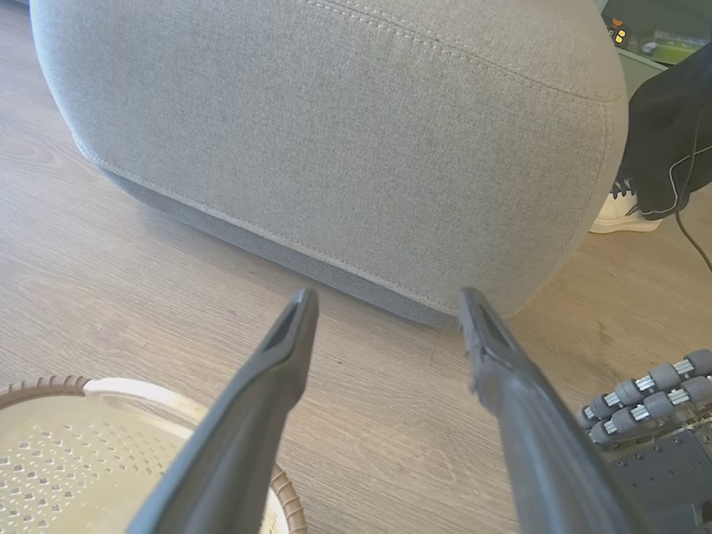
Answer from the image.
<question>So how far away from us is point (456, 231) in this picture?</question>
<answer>11.5 inches</answer>
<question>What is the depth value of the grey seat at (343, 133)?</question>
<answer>11.0 inches</answer>
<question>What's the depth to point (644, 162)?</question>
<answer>24.6 inches</answer>
